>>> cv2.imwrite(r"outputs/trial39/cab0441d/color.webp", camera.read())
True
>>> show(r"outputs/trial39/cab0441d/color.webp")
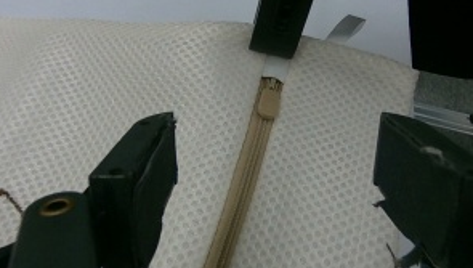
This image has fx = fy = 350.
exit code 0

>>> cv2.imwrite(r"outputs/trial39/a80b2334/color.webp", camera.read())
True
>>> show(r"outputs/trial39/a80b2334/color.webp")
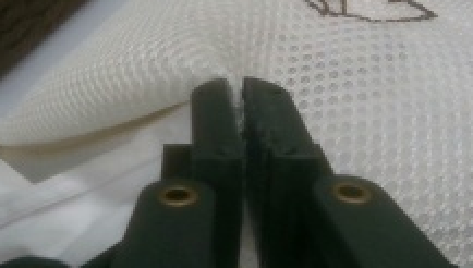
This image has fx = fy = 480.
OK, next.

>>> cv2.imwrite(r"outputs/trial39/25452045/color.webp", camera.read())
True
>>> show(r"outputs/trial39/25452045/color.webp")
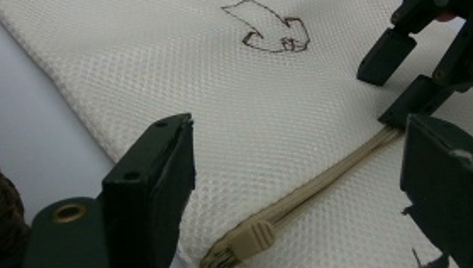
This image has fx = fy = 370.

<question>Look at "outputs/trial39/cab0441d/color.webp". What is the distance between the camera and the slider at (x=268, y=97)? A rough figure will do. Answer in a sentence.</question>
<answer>The z-distance from the camera to the slider at (x=268, y=97) is 7 inches.</answer>
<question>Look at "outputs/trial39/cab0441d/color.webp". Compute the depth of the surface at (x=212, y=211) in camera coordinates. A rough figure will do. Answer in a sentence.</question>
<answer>Relative to the camera, the surface at (x=212, y=211) sits at a depth of 6 inches.</answer>
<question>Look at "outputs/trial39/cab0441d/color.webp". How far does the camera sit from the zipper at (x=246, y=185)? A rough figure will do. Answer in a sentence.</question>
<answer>Measured from the camera, the zipper at (x=246, y=185) is 6 inches away.</answer>
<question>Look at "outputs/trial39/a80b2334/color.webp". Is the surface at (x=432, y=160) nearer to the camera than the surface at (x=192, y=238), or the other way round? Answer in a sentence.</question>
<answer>Of the surface at (x=192, y=238) and the surface at (x=432, y=160), the one in front from the camera's view is the surface at (x=192, y=238).</answer>
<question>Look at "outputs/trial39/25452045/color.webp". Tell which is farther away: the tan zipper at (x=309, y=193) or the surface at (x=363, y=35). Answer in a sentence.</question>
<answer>As for the tan zipper at (x=309, y=193) and the surface at (x=363, y=35), the farther away is the surface at (x=363, y=35).</answer>
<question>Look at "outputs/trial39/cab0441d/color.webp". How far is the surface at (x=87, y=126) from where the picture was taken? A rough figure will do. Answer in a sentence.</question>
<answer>From where the picture was taken, the surface at (x=87, y=126) is about 8 inches away.</answer>
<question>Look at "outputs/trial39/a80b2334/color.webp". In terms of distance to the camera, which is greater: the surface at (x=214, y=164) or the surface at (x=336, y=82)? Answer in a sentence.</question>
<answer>In terms of distance to the camera, between the surface at (x=214, y=164) and the surface at (x=336, y=82) the larger belongs to the surface at (x=336, y=82).</answer>
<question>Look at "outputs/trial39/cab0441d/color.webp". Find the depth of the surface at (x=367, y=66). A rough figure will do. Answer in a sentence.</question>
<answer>The camera is separated from the surface at (x=367, y=66) by 7 inches.</answer>
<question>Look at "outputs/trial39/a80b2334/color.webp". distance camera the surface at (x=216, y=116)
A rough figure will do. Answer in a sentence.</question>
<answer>Measured from the camera, the surface at (x=216, y=116) is 4 inches away.</answer>
